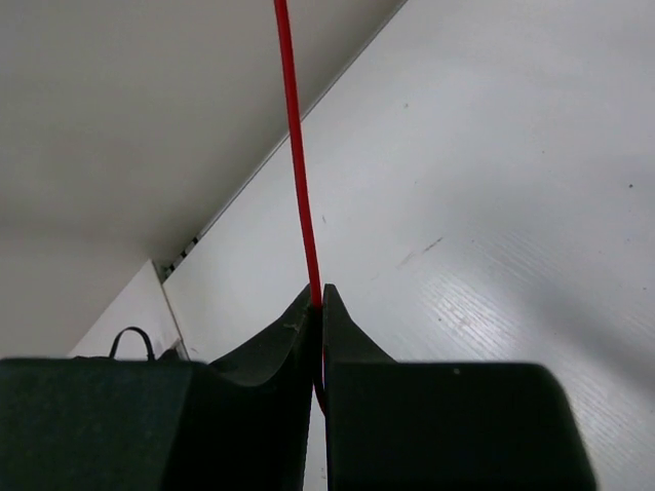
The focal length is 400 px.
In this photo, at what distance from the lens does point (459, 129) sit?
424 millimetres

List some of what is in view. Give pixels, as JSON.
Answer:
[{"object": "cord", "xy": [299, 153]}]

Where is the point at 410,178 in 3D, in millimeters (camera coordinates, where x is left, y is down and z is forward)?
(-89, -73, 433)

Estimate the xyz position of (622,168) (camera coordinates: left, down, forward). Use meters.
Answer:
(-0.235, -0.061, 0.312)

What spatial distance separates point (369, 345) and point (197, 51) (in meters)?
0.561

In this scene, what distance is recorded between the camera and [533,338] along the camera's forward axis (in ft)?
0.972

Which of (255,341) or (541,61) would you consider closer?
(255,341)

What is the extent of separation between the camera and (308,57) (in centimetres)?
61.7

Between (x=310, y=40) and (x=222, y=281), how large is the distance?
382mm

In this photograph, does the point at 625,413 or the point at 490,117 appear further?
the point at 490,117

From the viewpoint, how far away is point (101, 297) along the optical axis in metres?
0.657

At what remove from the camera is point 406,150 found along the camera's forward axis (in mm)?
455

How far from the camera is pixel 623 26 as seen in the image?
0.366 metres

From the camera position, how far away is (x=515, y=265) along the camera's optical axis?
0.328m

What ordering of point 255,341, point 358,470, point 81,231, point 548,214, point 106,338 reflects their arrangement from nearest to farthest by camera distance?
point 358,470 → point 255,341 → point 548,214 → point 81,231 → point 106,338

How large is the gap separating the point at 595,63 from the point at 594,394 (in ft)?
0.978

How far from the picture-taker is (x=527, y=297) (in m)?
0.311

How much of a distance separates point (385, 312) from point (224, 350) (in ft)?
0.702
